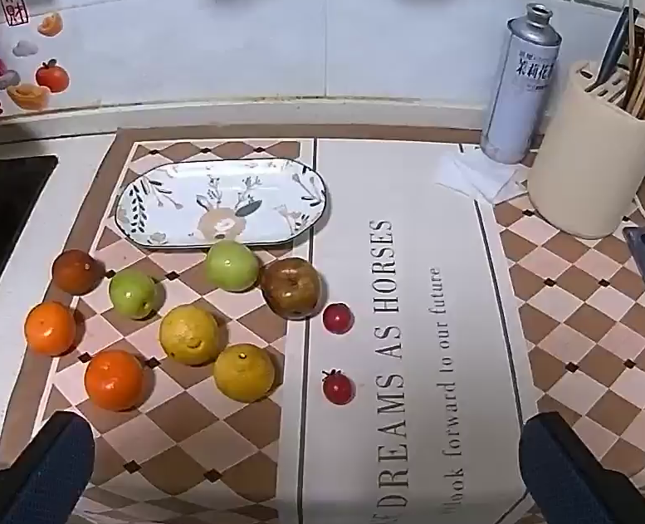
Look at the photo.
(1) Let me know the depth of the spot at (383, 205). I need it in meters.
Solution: 0.670 meters
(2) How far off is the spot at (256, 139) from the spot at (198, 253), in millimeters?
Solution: 229 millimeters
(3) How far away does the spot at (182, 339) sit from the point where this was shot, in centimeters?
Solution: 50.2 centimeters
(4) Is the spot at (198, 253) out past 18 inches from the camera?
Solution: yes
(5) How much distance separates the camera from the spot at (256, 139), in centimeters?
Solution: 75.6 centimeters
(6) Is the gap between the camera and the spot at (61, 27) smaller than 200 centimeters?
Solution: yes
